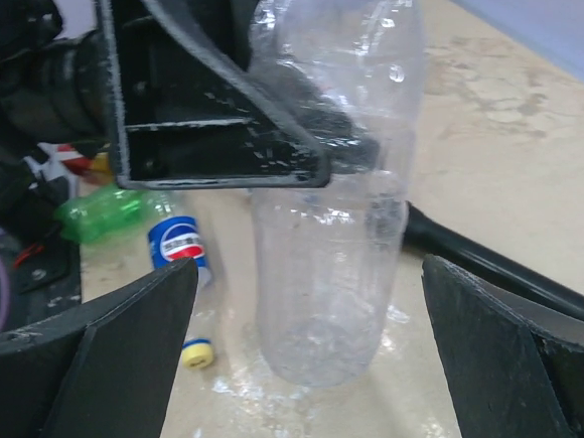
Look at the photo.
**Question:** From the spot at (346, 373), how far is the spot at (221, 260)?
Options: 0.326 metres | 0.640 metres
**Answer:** 0.326 metres

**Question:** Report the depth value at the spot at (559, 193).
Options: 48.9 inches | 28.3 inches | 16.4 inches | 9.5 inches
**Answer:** 16.4 inches

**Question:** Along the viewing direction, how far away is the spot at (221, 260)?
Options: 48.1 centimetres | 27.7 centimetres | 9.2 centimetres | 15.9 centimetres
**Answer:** 48.1 centimetres

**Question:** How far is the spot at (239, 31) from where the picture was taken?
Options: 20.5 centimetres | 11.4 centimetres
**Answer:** 20.5 centimetres

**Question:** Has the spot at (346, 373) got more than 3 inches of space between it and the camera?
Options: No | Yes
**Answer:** Yes

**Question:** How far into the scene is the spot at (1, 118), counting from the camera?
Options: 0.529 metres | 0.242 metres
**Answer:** 0.242 metres

